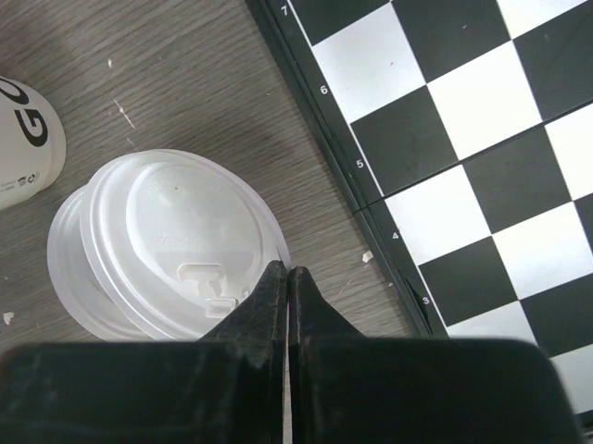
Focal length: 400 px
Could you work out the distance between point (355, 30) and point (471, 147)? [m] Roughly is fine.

0.07

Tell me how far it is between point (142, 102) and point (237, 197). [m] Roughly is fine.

0.09

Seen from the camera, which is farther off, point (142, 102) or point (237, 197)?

point (142, 102)

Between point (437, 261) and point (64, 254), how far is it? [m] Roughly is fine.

0.17

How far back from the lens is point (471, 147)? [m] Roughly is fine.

0.17

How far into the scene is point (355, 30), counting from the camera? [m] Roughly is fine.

0.16

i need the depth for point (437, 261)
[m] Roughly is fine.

0.18

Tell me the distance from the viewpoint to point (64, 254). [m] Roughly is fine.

0.18

